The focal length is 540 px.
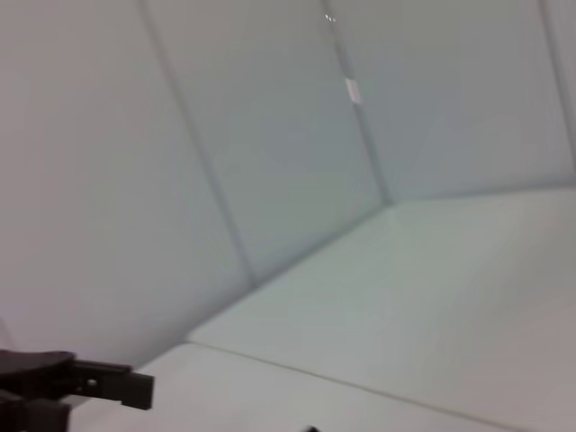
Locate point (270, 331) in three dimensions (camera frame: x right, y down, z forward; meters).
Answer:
(-0.031, 0.156, 0.747)

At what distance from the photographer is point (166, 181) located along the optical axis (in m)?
0.883

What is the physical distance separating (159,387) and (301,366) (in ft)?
0.663

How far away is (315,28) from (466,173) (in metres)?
0.398

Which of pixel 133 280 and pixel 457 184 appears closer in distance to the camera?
pixel 133 280

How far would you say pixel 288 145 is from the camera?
1029mm

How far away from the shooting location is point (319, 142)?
1.072 m

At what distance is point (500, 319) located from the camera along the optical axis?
0.577 metres

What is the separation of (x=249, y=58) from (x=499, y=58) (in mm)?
419

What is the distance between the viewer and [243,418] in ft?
1.863

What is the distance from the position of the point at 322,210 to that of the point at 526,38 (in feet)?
1.525

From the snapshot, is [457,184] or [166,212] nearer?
[166,212]

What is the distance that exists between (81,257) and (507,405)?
612mm

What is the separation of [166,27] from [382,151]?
492mm

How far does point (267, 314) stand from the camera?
804 millimetres

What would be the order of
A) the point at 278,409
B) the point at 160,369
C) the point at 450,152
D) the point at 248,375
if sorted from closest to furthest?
the point at 278,409
the point at 248,375
the point at 160,369
the point at 450,152

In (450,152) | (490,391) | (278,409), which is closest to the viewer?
(490,391)

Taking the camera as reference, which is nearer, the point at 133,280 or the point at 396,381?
the point at 396,381

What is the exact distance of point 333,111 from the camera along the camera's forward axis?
1.090m

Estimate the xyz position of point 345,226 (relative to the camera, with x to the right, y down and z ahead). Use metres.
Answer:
(0.105, 0.018, 1.100)

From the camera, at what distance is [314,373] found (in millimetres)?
602

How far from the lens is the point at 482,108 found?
95.4 centimetres

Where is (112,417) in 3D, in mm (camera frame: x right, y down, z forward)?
(-221, 243, 670)
